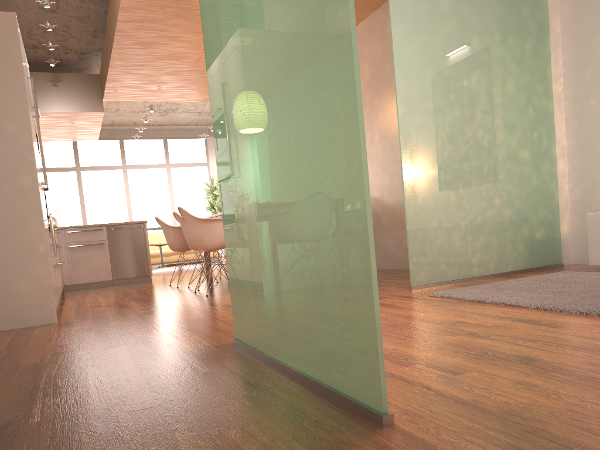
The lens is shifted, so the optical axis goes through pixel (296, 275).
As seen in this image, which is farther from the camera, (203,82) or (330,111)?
(203,82)

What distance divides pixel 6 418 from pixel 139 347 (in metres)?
1.00

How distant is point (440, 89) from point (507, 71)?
696mm

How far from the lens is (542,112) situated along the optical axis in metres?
4.31

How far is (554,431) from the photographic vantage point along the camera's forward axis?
1.17 meters

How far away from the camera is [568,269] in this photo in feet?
13.8

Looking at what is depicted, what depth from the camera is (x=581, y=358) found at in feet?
5.62

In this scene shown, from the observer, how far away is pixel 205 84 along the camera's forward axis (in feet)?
24.8

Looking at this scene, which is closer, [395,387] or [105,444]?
[105,444]

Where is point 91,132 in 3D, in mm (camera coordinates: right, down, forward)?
(-3611, -2520, 9108)

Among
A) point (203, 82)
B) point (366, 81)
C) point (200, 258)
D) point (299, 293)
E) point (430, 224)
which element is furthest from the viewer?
point (200, 258)

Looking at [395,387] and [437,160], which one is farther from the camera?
[437,160]

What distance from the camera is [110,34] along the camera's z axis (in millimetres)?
5909

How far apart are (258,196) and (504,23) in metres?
3.29

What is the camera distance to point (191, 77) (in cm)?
719

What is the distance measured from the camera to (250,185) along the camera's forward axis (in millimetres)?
2023

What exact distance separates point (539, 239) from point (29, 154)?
409 cm

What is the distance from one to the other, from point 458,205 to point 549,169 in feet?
3.33

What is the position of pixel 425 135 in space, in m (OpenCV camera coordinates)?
(0.96, -1.04, 3.85)

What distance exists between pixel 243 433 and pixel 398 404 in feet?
1.43

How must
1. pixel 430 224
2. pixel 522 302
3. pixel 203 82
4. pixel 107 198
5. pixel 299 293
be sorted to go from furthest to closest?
1. pixel 107 198
2. pixel 203 82
3. pixel 430 224
4. pixel 522 302
5. pixel 299 293

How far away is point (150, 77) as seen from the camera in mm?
7004

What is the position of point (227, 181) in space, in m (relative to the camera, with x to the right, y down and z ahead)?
(-0.30, -0.42, 2.30)
